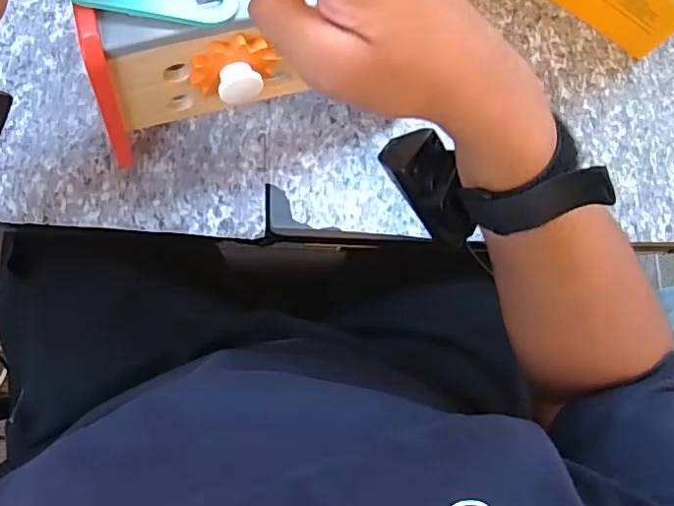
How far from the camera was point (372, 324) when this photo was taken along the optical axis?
53.5 centimetres

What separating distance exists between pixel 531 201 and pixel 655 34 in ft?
1.347

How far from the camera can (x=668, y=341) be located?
12.97 inches

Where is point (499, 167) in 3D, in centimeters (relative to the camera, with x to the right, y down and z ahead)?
(7.2, -3.5, 25.5)

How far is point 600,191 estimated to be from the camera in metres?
0.249

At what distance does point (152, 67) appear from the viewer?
0.331 metres

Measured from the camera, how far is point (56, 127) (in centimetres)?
43.0

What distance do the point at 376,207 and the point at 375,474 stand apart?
0.881 ft

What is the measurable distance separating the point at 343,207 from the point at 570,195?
0.239 meters

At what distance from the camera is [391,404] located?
316 millimetres

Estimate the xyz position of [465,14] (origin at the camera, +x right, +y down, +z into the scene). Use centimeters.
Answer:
(5.7, -9.5, 23.2)

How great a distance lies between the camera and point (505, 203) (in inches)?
10.86

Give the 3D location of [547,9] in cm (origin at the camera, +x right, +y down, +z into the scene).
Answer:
(22.8, -23.6, 55.9)

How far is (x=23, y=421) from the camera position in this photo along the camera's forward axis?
0.411m

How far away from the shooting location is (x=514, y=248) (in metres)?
0.296

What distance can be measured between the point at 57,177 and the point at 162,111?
114 millimetres
